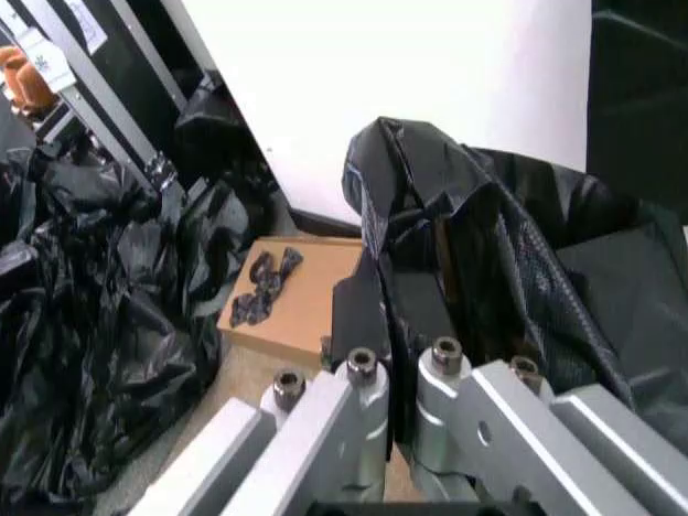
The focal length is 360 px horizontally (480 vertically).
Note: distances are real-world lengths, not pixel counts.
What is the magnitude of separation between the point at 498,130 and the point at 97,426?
877 mm

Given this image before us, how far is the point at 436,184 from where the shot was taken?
12.8cm

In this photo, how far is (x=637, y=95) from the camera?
27.3cm

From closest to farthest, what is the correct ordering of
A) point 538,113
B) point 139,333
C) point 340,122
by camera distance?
point 538,113 < point 340,122 < point 139,333

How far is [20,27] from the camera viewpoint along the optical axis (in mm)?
774

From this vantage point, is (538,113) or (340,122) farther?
(340,122)

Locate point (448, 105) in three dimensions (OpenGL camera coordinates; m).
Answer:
(0.126, 0.139, -0.435)

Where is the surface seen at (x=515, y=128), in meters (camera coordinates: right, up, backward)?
(0.191, 0.109, -0.401)

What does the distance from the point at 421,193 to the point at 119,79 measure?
1.063 metres

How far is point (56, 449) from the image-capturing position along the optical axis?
765 millimetres

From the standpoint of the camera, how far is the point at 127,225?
914 millimetres

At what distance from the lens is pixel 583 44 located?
31.3 cm

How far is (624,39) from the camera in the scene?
0.841 ft

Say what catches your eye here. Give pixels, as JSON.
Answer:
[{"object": "bag", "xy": [508, 261]}]

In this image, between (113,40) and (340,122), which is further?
(113,40)

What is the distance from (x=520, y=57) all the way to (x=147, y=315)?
80.3 centimetres

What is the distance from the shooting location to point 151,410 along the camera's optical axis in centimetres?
73.4

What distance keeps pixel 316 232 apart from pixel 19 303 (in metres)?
0.698
